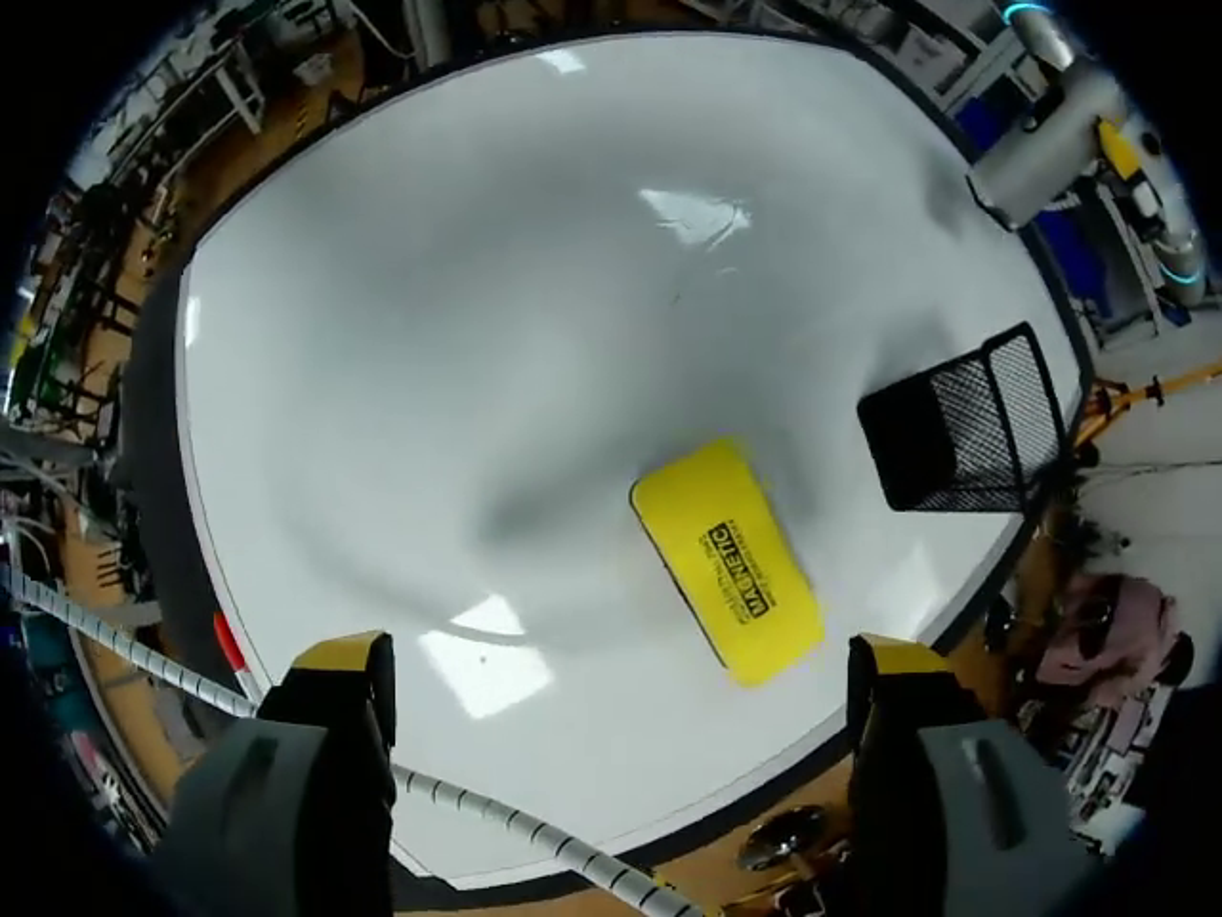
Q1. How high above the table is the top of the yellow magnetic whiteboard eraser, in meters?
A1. 0.025 m

